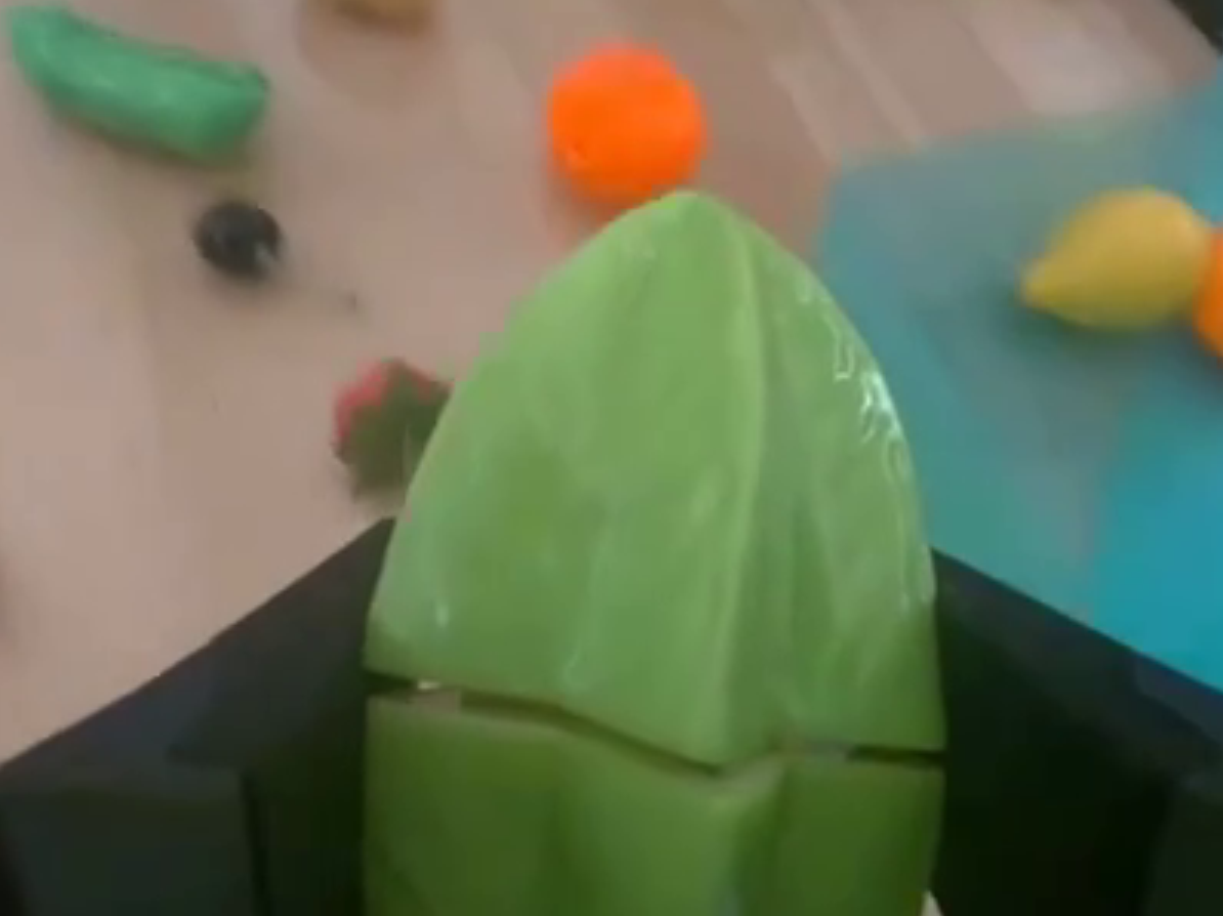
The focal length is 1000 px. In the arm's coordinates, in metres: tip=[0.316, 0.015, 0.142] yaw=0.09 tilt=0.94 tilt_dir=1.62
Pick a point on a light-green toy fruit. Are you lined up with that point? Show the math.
Light-green toy fruit: pixel (652, 524)
Spot straight below the gripper: (646, 578)
Offset right in the picture ≈ -0.004 m
Offset up in the picture ≈ -0.009 m, ignoring height (the point only appears above the landing spot because of the viewpoint)
Picture right, in the arm's axes = (cos(yaw), sin(yaw)) = (cos(0.09), sin(0.09)) = (0.996, 0.090)
Picture up, in the arm's axes = (-sin(yaw), cos(yaw)) = (-0.090, 0.996)
Move = offset right × picture right + offset up × picture up = -0.004 × (0.996, 0.090) + (-0.009) × (-0.090, 0.996) = (-0.003, -0.009) m
Goal = tip + move = (0.316, 0.015) + (-0.003, -0.009) = (0.313, 0.006) m
Distance to move = √((-0.003)² + (-0.009)²) = 0.009 m
Lined up (within 0.02 m)? 0.009 < 0.02, so yes
